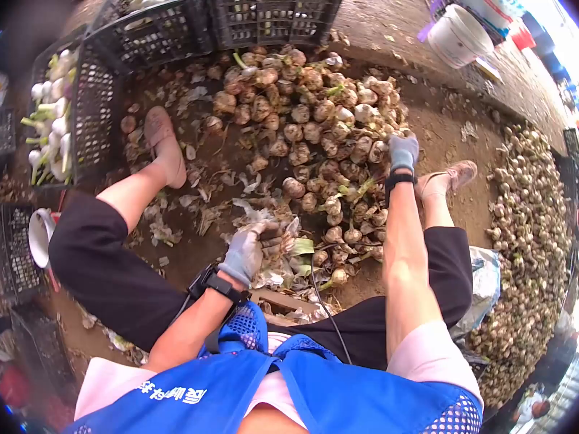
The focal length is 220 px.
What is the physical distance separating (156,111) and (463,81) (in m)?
1.07

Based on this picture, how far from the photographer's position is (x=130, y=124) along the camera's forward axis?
49.3 cm

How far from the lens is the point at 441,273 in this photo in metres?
0.34

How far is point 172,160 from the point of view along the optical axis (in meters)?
0.49

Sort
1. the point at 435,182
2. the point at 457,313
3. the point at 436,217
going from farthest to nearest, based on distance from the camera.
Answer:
1. the point at 435,182
2. the point at 436,217
3. the point at 457,313

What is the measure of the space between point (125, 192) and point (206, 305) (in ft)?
0.86

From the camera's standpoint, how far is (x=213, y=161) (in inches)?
22.99

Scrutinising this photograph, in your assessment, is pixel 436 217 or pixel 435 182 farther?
pixel 435 182

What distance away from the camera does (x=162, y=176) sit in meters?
0.45

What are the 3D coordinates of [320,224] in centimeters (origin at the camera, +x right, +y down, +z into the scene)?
(8.6, 2.2, 62.5)

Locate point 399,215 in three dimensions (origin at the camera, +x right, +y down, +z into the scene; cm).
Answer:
(19.2, -0.2, 36.1)

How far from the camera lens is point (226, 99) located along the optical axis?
493 mm

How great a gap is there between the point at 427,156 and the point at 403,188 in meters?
0.41

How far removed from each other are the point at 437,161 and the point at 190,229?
0.86 m

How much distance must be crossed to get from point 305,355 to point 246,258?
19.3 cm

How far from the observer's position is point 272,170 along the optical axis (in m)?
0.61

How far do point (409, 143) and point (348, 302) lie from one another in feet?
1.61

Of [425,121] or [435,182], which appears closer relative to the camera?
[435,182]

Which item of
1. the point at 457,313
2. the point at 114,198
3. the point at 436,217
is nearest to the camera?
the point at 457,313

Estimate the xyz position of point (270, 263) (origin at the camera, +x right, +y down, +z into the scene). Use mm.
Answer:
(-51, 125, 596)

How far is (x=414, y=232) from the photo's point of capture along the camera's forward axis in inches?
13.11

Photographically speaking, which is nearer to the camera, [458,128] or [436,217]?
[436,217]

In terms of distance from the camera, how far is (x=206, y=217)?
23.67 inches
